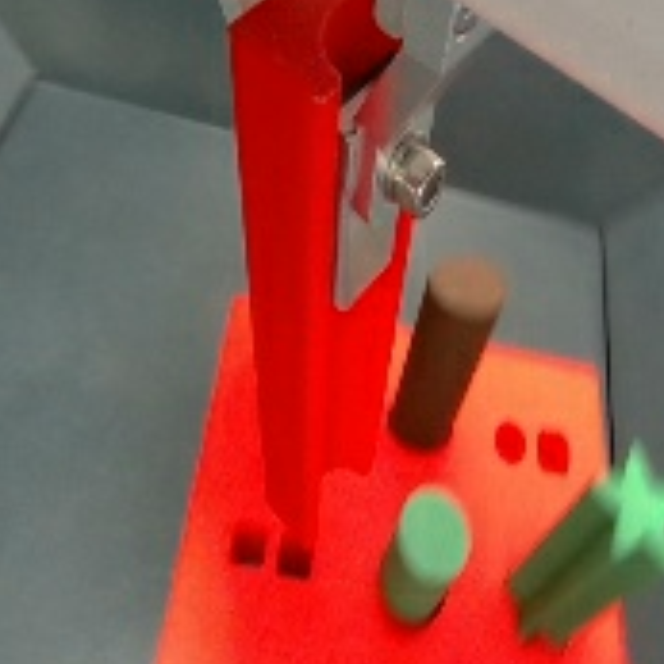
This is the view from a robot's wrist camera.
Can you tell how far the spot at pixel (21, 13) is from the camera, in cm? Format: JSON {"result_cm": 48.6}
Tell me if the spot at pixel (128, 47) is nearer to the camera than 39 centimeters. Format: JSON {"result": false}
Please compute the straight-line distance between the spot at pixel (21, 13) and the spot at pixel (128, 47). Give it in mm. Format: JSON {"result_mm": 96}
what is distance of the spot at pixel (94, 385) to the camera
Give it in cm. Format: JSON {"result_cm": 39.5}
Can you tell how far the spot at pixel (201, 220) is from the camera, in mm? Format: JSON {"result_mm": 465}
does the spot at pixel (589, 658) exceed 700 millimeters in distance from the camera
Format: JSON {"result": false}
